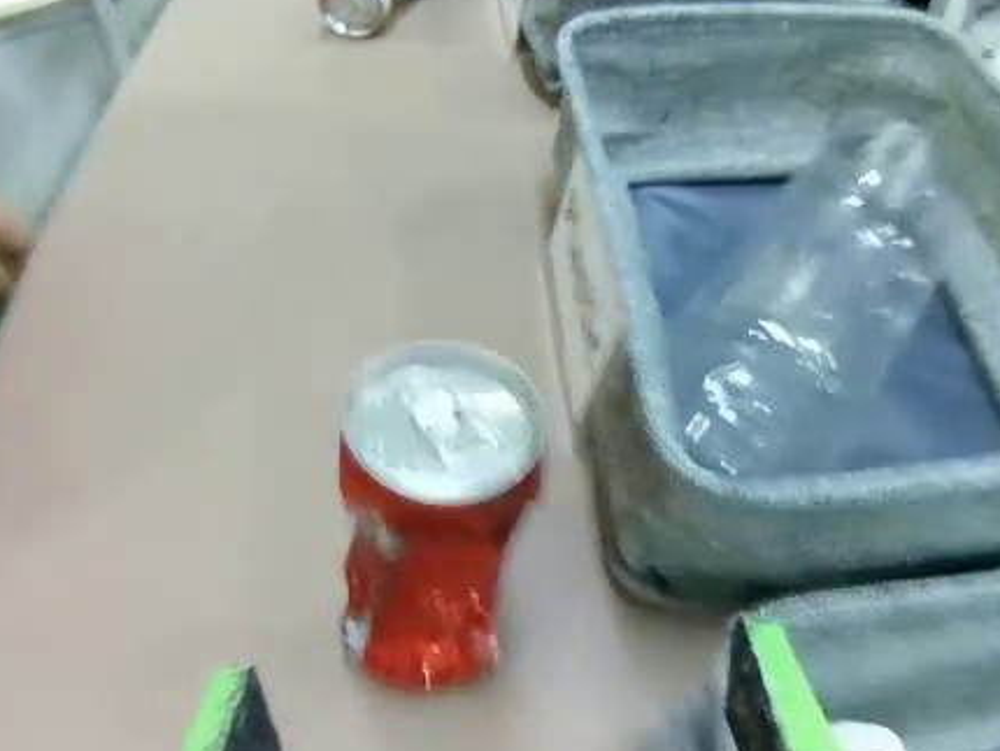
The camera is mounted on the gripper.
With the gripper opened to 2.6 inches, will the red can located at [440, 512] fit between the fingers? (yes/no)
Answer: Yes
